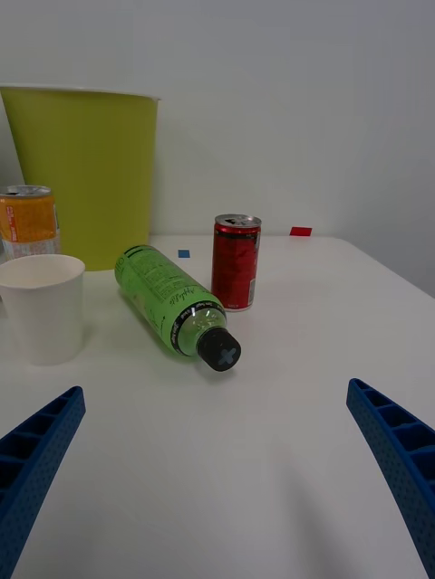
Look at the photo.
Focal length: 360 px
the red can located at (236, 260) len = 11.1cm.
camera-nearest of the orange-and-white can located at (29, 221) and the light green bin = The orange-and-white can.
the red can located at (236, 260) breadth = 5.0cm.
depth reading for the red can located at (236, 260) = 38.7cm.
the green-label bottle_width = 6.4cm.
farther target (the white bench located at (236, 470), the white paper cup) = The white paper cup.
